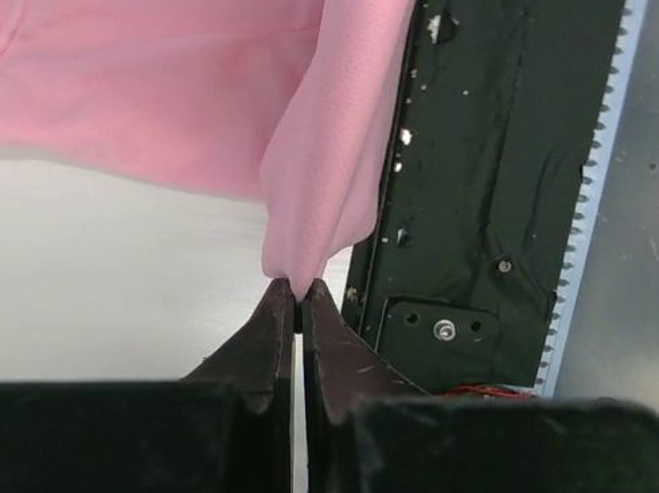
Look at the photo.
Input: So how far is the surface at 330,18 from the surface at 572,194? Roughly is fine. Tell me briefly.
Output: distance from the surface at 330,18 to the surface at 572,194 is roughly 25 centimetres
Input: So how far is the surface at 648,222 from the surface at 500,109? Roughly is fine. Tell me briefly.
Output: distance from the surface at 648,222 to the surface at 500,109 is roughly 12 centimetres
Input: So how far is the surface at 470,239 from the surface at 210,234? Roughly is fine. Tell me briefly.
Output: distance from the surface at 470,239 to the surface at 210,234 is roughly 16 centimetres
Input: distance from camera to the surface at 572,194? Roughly is fine. Tell me briefly.
Output: The estimated depth of the surface at 572,194 from the camera is 32 centimetres.
